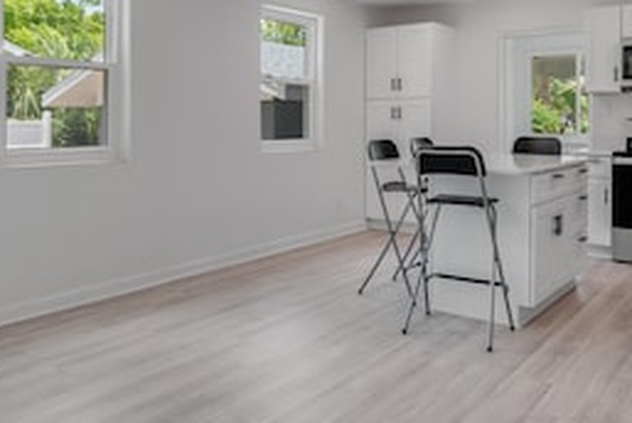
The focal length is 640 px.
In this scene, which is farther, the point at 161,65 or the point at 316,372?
the point at 161,65

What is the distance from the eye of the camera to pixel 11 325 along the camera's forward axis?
370 centimetres

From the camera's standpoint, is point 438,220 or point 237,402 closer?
point 237,402

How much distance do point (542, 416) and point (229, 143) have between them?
322 cm

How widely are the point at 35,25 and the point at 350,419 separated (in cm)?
296

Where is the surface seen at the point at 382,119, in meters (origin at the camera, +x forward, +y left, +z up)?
(6.74, -0.68, 1.01)

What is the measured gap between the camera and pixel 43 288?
12.8ft

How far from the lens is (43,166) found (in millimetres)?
3840

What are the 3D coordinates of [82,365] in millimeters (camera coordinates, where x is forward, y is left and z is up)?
(3135, 1135, -721)

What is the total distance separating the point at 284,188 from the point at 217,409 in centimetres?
326

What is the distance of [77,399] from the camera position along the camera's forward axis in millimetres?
2769

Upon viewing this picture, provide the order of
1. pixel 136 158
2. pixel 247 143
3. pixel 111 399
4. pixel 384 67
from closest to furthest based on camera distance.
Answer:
pixel 111 399 → pixel 136 158 → pixel 247 143 → pixel 384 67

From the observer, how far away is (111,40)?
167 inches

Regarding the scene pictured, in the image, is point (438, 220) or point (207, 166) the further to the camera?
point (207, 166)

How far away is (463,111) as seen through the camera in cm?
683

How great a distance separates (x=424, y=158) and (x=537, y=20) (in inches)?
134

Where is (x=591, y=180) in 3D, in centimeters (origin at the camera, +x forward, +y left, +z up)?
(567, -234, 30)

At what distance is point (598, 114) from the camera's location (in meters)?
5.69

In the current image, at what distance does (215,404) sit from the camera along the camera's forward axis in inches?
109

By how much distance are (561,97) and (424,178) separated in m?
3.18

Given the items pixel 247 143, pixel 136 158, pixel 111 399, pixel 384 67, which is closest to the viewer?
pixel 111 399

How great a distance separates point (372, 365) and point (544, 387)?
0.77 m

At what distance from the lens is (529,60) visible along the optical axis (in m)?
6.53
